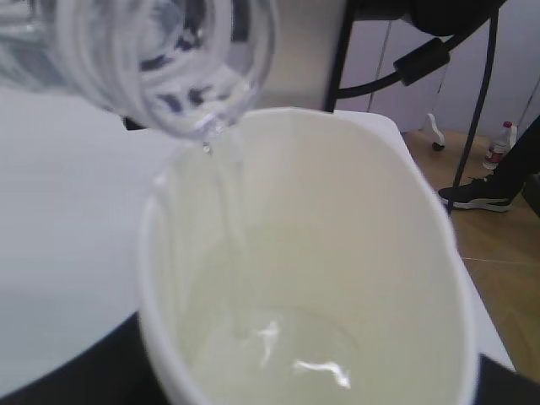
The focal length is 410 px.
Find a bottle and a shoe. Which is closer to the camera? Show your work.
Bottle: pixel (501, 145), depth ~ 219.4 cm
Shoe: pixel (483, 193), depth ~ 187.8 cm
Comparison: 187.8 < 219.4
Closer: shoe
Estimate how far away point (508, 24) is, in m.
2.007
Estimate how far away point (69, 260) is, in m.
0.295
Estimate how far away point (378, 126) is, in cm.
52.3
